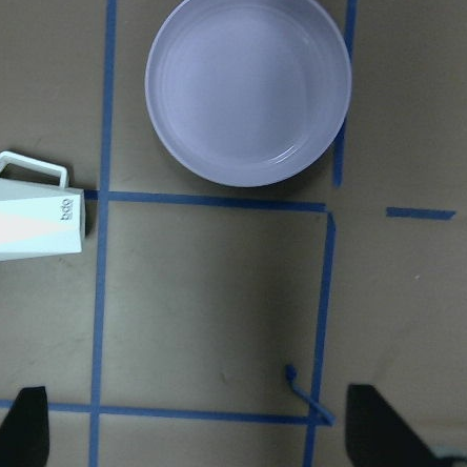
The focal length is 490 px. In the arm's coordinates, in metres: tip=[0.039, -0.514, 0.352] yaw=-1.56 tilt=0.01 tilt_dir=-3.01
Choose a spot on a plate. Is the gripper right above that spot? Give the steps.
Plate: pixel (248, 72)
Where the gripper would land: (173, 230)
Offset right in the image ~ 0.077 m
Offset up in the image ~ 0.161 m
Image right, in the arm's axes = (cos(yaw), sin(yaw)) = (cos(-1.56), sin(-1.56)) = (0.011, -1.000)
Image up, in the arm's axes = (-sin(yaw), cos(yaw)) = (1.000, 0.011)
Move = offset right * image right + offset up * image up = 0.077 * (0.011, -1.000) + 0.161 * (1.000, 0.011) = (0.162, -0.075) m
Goal = tip + move = (0.039, -0.514) + (0.162, -0.075) = (0.201, -0.589) m
Distance to move = sqrt(0.162**2 + (-0.075)**2) = 0.179 m
Lined up (within 0.02 m)? 0.179 >= 0.02, so no
